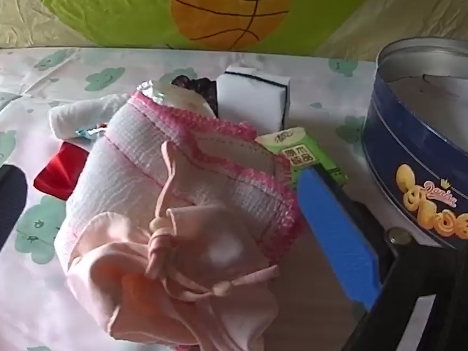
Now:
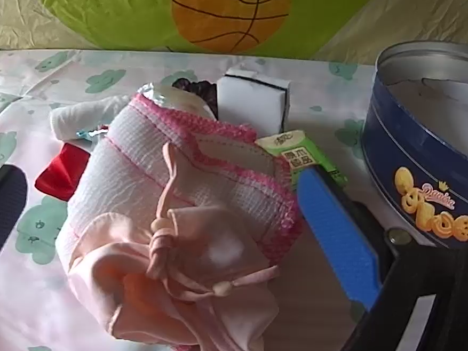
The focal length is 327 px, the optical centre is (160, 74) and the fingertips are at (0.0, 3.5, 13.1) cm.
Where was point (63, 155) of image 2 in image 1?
[61, 154]
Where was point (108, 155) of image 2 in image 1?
[106, 154]
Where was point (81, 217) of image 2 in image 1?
[79, 217]
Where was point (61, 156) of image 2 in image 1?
[60, 155]
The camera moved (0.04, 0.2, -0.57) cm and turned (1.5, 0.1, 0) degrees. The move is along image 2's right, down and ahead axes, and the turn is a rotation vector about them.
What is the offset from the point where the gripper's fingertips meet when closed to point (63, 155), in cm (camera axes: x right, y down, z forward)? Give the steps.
Same point in image 1: (61, 154)
Lens distortion: small
Corrected for the turn = (61, 154) rotated by (-1.5, -0.1, 0) degrees = (60, 163)
Disparity in y = 163 - 155 = 8 px, too small to triangulate
Depth by eye ≈ 19.1 cm
Right of the camera ≈ -6.0 cm
Down from the camera ≈ 5.0 cm
Offset = (right, down, depth) - fingertips = (-6.0, 5.0, 19.1) - (0.0, 3.5, 13.1) = (-6.0, 1.5, 6.0) cm
Between the fingers? no
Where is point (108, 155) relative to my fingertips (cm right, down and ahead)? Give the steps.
Same point in image 1: (106, 154)
Lens distortion: small
Corrected for the turn = (106, 154) rotated by (-1.5, -0.1, 0) degrees = (105, 163)
Disparity in y = 163 - 155 = 8 px, too small to triangulate
Depth by eye ≈ 15.6 cm
Right of the camera ≈ -2.6 cm
Down from the camera ≈ 4.0 cm
Offset = (right, down, depth) - fingertips = (-2.6, 4.0, 15.6) - (0.0, 3.5, 13.1) = (-2.6, 0.5, 2.5) cm
Between the fingers? no
